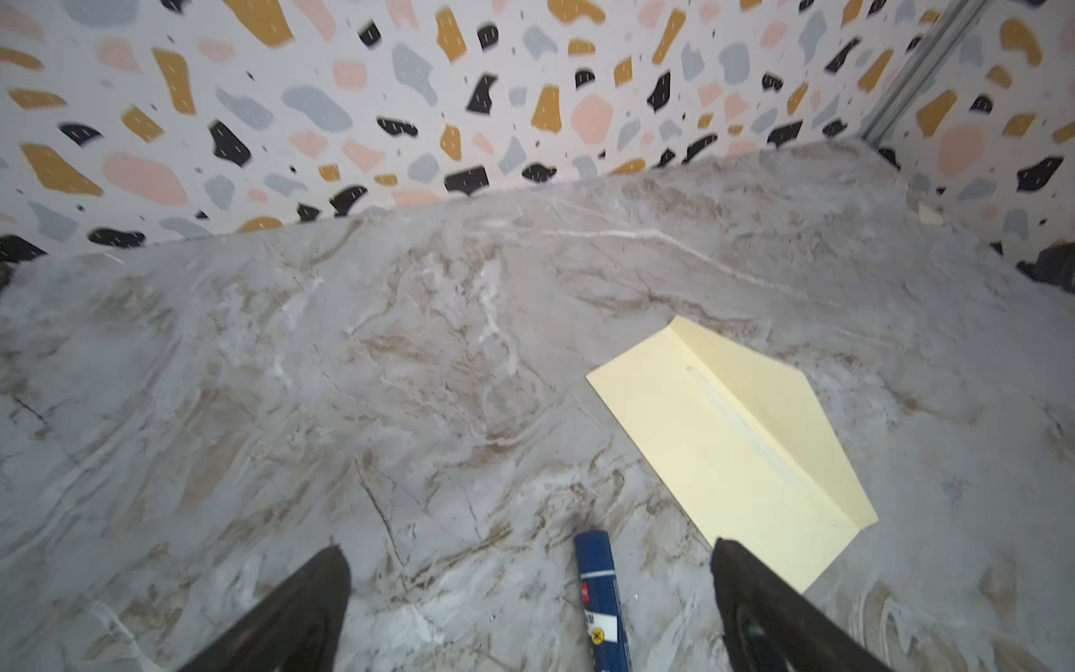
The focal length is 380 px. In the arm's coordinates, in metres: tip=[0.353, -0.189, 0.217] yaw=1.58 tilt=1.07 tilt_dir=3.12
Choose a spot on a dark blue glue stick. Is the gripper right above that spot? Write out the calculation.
Dark blue glue stick: pixel (606, 633)
Going straight down, the gripper lands at: (513, 610)
Error right in the picture ≈ 0.059 m
Error up in the picture ≈ -0.014 m
Picture right, in the arm's axes = (cos(yaw), sin(yaw)) = (cos(1.58), sin(1.58)) = (-0.009, 1.000)
Picture up, in the arm's axes = (-sin(yaw), cos(yaw)) = (-1.000, -0.009)
Move = error right × picture right + error up × picture up = 0.059 × (-0.009, 1.000) + (-0.014) × (-1.000, -0.009) = (0.013, 0.059) m
New position = tip + move = (0.353, -0.189) + (0.013, 0.059) = (0.366, -0.130) m
Length of the move = √(0.013² + 0.059²) = 0.060 m
Lined up (within 0.02 m)? 0.060 ≥ 0.02, so no
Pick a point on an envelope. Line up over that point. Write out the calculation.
Envelope: pixel (718, 411)
Going straight down, the gripper lands at: (513, 610)
Error right in the picture ≈ 0.186 m
Error up in the picture ≈ 0.141 m
Picture right, in the arm's axes = (cos(yaw), sin(yaw)) = (cos(1.58), sin(1.58)) = (-0.009, 1.000)
Picture up, in the arm's axes = (-sin(yaw), cos(yaw)) = (-1.000, -0.009)
Move = error right × picture right + error up × picture up = 0.186 × (-0.009, 1.000) + 0.141 × (-1.000, -0.009) = (-0.143, 0.185) m
New position = tip + move = (0.353, -0.189) + (-0.143, 0.185) = (0.210, -0.004) m
Length of the move = √((-0.143)² + 0.185²) = 0.234 m
Lined up to begin with (within 0.02 m)? 0.234 ≥ 0.02, so no
